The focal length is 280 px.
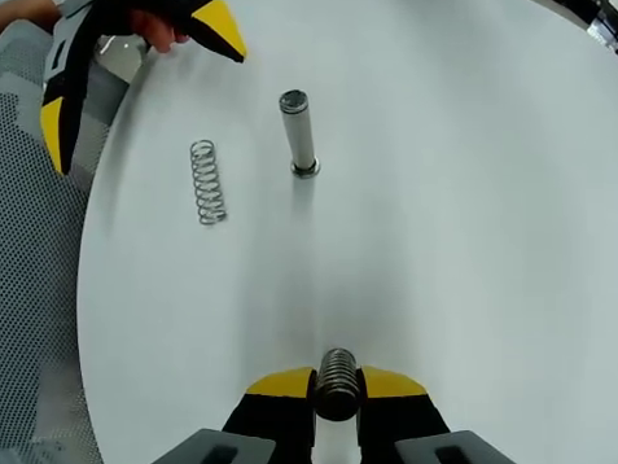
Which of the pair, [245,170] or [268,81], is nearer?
[245,170]

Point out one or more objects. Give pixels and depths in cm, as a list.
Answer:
- bare metal pin (297, 132): 11.4 cm
- loose spring (209, 180): 15.7 cm

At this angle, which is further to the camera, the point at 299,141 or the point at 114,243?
the point at 114,243

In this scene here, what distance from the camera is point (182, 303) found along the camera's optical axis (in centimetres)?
13.9

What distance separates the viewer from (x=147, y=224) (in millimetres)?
155

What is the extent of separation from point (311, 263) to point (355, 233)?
0.03 metres

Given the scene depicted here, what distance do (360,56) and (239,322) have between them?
0.663 feet

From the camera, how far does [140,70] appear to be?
20.8 cm

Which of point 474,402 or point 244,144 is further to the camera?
point 244,144

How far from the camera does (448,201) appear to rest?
0.14 meters

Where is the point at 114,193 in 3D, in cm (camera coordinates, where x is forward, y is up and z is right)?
(16.6, 3.1, -14.6)

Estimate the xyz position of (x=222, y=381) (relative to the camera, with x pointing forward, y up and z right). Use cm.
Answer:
(12.5, -7.8, -4.8)

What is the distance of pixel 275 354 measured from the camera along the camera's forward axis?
0.13 meters

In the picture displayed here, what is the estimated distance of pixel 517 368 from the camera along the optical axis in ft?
0.36

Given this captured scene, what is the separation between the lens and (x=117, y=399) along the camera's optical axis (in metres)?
0.12

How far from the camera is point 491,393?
0.354ft

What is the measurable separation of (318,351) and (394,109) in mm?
153

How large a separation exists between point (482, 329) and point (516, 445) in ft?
0.30
